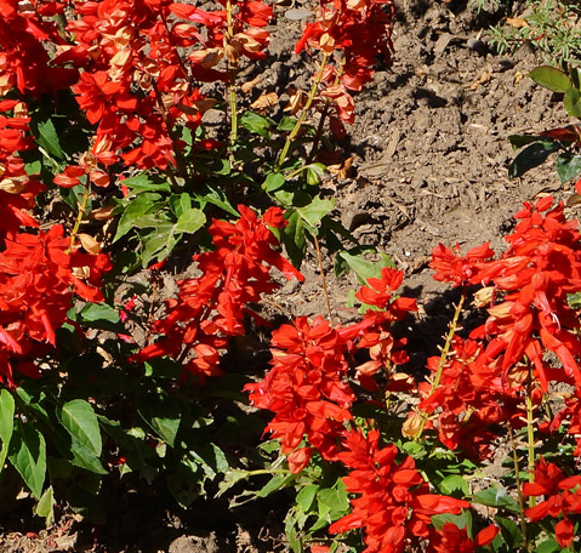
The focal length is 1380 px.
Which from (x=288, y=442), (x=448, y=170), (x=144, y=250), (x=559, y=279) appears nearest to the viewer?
(x=559, y=279)

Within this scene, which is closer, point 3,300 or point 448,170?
point 3,300

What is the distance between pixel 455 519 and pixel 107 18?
4.07 feet

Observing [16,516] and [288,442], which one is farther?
[16,516]

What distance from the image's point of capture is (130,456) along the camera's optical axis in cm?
299

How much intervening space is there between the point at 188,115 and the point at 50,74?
13.6 inches

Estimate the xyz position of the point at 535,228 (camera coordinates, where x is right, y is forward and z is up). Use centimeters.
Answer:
(36, 204, 7)

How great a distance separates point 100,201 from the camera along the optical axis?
3.74m

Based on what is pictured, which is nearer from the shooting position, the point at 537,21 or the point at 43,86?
the point at 43,86

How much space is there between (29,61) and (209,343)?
74 centimetres

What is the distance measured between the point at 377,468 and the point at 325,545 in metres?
0.74

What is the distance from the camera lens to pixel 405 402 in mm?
3425

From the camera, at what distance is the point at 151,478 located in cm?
307

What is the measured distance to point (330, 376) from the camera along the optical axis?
2.38 metres

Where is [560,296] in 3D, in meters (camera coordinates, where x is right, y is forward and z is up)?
(0.40, 2.03, -0.03)

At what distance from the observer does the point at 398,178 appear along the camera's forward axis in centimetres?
438

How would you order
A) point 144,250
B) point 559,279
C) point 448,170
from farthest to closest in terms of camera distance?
point 448,170
point 144,250
point 559,279

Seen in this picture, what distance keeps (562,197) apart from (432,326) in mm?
695

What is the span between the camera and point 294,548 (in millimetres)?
2856

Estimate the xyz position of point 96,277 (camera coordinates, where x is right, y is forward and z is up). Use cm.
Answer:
(-39, 277, 0)

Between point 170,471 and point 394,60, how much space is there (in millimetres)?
2138

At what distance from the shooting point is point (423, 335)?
12.2 ft

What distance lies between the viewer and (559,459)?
2646 mm
